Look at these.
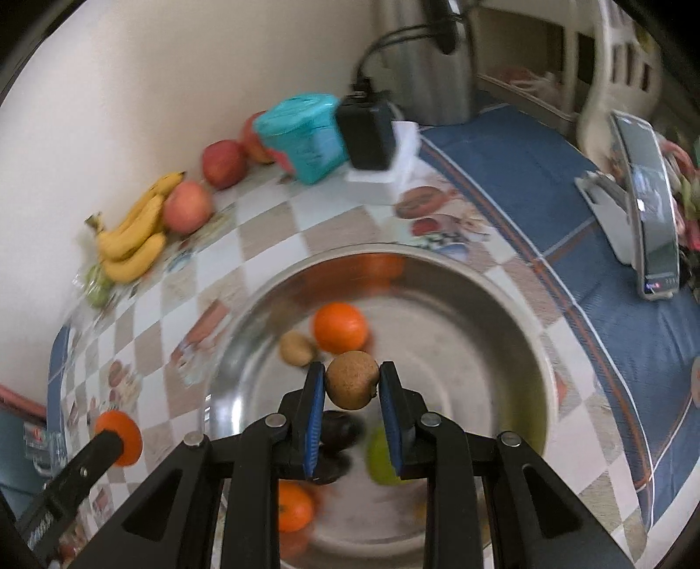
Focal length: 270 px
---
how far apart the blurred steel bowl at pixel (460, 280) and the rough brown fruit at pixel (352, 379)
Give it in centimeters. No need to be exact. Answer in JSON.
{"estimate_cm": 10}
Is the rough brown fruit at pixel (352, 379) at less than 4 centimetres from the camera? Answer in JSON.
{"estimate": false}
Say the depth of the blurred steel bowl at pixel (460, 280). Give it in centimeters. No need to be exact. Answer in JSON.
{"estimate_cm": 16}
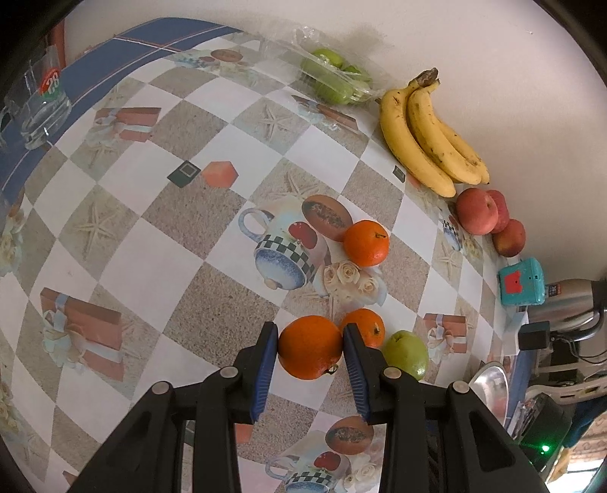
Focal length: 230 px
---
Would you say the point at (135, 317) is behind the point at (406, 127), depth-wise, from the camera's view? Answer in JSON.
{"estimate": false}
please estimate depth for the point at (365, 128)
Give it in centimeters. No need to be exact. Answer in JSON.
{"estimate_cm": 27}
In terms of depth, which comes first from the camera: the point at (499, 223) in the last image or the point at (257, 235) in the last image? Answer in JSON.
{"estimate": "point at (257, 235) in the last image"}
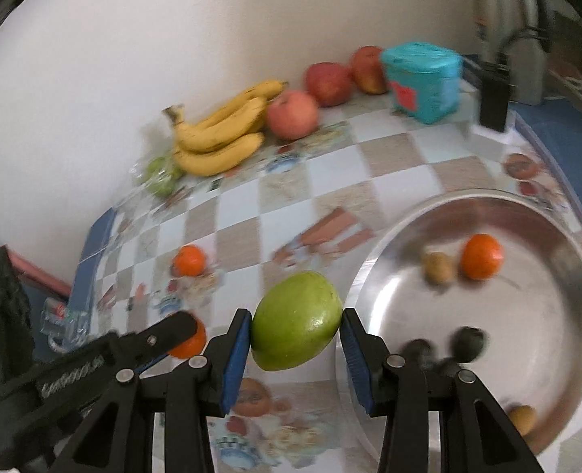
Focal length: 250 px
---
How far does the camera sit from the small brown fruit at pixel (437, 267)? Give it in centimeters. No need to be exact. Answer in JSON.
{"estimate_cm": 16}
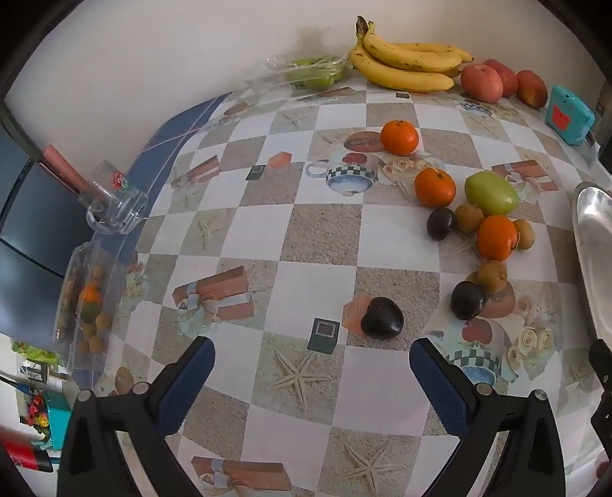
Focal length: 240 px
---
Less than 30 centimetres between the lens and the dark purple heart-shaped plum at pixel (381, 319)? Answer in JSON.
{"estimate": true}
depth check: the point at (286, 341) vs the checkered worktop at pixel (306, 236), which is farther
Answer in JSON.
{"estimate": "checkered worktop at pixel (306, 236)"}
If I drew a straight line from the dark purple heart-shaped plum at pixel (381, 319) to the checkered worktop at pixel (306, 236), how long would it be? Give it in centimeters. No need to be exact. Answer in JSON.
{"estimate_cm": 10}
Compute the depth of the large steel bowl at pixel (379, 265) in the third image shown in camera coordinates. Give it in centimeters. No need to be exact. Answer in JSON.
{"estimate_cm": 18}
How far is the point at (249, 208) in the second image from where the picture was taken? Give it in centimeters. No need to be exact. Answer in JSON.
{"estimate_cm": 18}
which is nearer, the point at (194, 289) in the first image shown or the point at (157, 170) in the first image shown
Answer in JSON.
{"estimate": "point at (194, 289) in the first image shown"}
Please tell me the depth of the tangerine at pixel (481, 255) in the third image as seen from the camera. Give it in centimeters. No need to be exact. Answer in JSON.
{"estimate_cm": 14}
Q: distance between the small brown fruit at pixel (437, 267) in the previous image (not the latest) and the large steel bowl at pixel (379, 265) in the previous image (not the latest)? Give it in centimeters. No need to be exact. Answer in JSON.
{"estimate_cm": 5}
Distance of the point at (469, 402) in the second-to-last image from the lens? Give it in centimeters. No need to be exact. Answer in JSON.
{"estimate_cm": 5}
